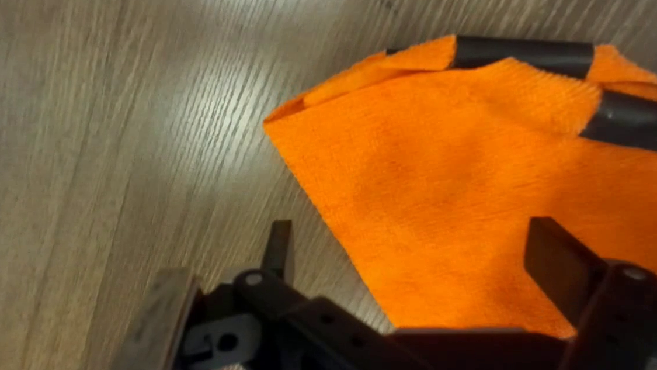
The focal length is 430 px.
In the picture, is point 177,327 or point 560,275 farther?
point 560,275

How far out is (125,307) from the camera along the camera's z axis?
277mm

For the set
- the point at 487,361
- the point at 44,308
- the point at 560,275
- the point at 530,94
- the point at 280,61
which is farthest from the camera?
the point at 44,308

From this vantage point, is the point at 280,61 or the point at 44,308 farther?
the point at 44,308

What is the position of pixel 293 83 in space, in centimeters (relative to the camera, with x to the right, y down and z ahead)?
(-1.7, -4.8, 20.5)

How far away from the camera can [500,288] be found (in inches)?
8.37

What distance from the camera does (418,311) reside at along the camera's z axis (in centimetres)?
22.8

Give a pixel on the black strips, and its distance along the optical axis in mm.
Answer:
(642,120), 167 mm

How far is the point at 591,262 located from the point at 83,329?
0.996 ft

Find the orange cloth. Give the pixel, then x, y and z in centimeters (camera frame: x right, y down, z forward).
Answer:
[458, 194], at (6.1, 0.4, 20.0)

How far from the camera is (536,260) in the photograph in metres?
0.154

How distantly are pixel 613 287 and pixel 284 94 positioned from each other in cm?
15.4

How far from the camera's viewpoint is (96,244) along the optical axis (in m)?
0.264

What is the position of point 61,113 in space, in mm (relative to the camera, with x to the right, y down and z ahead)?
(-145, -39, 237)

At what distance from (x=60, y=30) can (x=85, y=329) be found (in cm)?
19.1

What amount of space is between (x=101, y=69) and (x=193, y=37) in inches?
2.17

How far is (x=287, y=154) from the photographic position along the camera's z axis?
20.9 cm

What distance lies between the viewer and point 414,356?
0.260 ft

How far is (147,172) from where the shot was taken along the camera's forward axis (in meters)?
0.239
